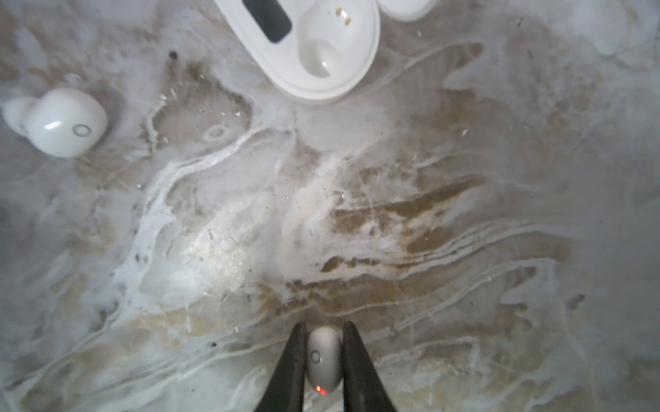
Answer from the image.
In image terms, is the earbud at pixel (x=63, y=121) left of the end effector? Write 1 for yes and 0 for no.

1

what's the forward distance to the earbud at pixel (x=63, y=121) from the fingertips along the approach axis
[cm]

1.3 centimetres forward.

